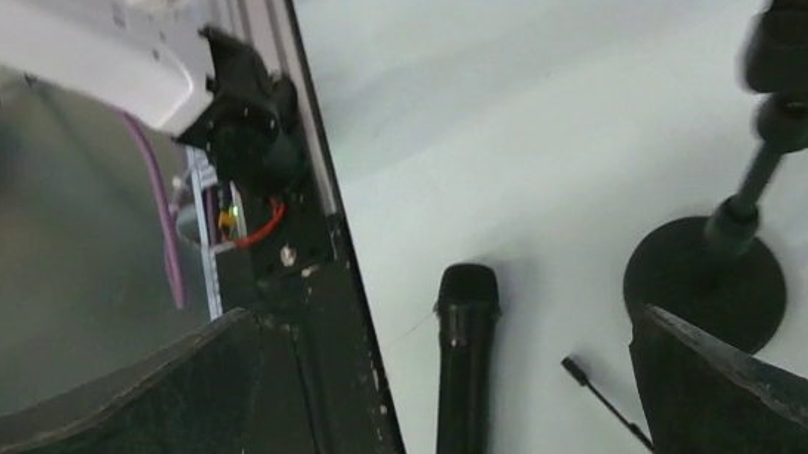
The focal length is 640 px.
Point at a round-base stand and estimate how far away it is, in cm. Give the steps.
Position in the image: (730, 302)
Endpoints: (631, 256), (787, 303)
Size in pixels = √((787 - 631)² + (303 - 256)²) = 163 px
Real size ≈ 10.9 cm
Depth = focal length · real size / size in pixels = 640 · 10.9 / 163 = 42.8 cm
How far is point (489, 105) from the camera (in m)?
0.557
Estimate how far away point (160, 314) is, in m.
0.557
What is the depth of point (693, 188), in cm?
48.8
